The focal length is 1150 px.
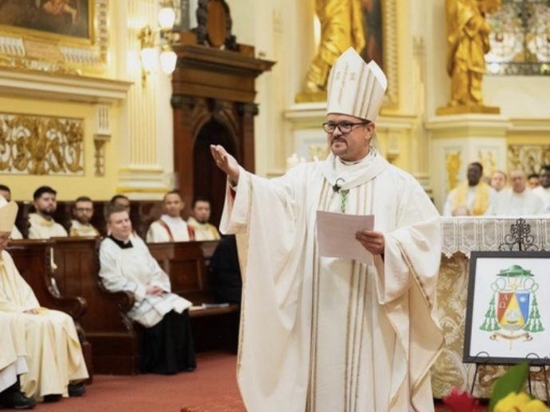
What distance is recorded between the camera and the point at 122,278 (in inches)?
391

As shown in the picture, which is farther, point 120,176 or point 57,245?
point 120,176

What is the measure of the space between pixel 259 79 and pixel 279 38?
2.77ft

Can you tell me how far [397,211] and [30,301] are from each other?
4227 millimetres

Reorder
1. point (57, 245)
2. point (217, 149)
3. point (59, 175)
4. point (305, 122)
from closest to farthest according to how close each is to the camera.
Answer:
point (217, 149)
point (57, 245)
point (59, 175)
point (305, 122)

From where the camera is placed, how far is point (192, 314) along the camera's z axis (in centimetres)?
1050

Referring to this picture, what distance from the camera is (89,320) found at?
32.8ft

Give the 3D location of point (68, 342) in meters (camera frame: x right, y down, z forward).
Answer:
(-1.49, 0.98, 8.32)

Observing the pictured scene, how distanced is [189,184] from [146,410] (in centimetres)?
686

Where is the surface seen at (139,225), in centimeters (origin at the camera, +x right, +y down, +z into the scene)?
(-149, 21, 1266)

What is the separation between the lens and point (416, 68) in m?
19.0

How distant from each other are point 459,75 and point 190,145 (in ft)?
20.3

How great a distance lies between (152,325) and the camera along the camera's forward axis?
32.5ft

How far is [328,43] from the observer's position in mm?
16762

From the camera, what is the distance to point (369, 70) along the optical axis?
5096mm

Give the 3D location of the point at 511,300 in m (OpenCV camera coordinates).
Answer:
(1.44, 0.58, 7.04)

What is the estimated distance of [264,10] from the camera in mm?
16110

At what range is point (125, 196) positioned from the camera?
41.4ft

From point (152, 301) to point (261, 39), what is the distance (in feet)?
22.6

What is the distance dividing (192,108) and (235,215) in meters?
9.96

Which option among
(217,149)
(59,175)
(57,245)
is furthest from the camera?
(59,175)

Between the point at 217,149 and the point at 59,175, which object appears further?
the point at 59,175
